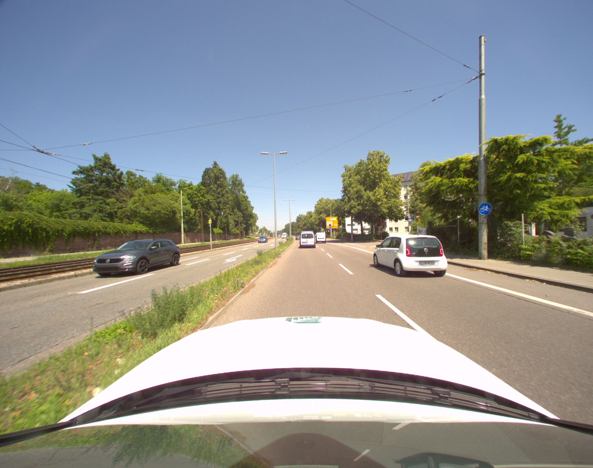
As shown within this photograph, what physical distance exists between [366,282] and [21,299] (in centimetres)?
964

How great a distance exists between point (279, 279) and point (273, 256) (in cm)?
571

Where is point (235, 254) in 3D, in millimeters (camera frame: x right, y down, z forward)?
(-5323, 1770, 18122)

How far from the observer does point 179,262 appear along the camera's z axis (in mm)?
12841

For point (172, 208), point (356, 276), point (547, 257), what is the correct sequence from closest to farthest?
point (356, 276)
point (547, 257)
point (172, 208)

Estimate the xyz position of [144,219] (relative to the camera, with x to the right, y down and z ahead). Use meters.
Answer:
(-23.15, -1.93, 32.83)

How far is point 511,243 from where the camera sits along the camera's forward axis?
10.2 metres

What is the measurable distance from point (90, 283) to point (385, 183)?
125ft

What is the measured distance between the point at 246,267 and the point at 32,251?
23170 mm

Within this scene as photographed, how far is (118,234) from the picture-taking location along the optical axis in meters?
28.1

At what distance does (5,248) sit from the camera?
678 inches

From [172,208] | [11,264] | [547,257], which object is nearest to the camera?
[547,257]

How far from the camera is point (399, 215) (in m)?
37.7

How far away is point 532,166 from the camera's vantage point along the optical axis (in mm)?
9539

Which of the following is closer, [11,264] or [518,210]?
[518,210]

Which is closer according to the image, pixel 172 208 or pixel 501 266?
pixel 501 266

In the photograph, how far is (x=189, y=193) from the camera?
45.8 meters

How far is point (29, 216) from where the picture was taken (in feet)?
60.8

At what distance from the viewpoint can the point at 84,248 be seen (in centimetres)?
2366

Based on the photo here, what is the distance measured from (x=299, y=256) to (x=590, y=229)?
22.1m

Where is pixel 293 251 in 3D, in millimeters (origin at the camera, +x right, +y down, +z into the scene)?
(-610, 1630, 19296)

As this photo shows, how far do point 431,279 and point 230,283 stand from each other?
628 centimetres
